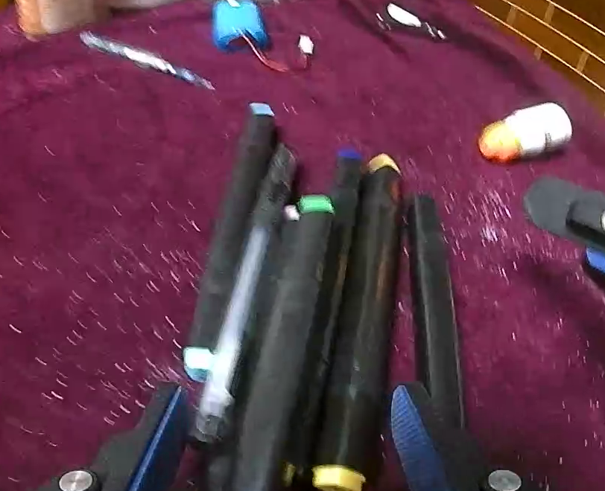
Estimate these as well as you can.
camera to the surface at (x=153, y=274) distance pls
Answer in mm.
182
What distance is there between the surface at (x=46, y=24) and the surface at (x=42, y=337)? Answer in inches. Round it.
11
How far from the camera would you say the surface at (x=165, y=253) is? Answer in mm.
190
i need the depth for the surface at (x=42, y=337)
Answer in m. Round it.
0.16
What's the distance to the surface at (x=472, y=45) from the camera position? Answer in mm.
364
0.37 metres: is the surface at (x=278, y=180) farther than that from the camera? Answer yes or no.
No.
